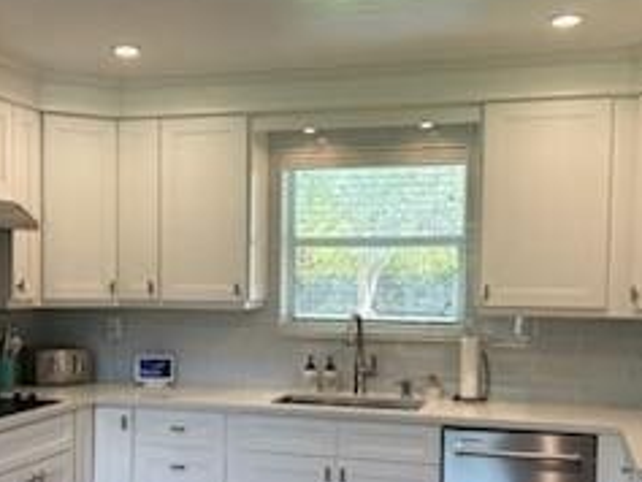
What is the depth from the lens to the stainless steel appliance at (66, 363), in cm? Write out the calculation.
Opposite edges: (33, 366), (93, 366)
True span across the line of sight ≈ 31.2 cm
Span in the image = 93 - 33 = 60 px
Focal length ≈ 940 px
Distance = focal length × true span / span in the image = 940 × 31.2 / 60 = 488.8 cm
